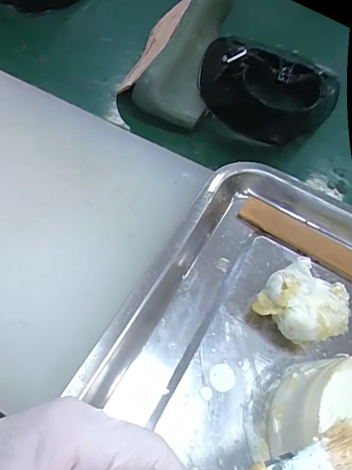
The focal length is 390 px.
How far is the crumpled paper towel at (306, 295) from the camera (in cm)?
26.0
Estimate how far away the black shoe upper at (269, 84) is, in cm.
41.8
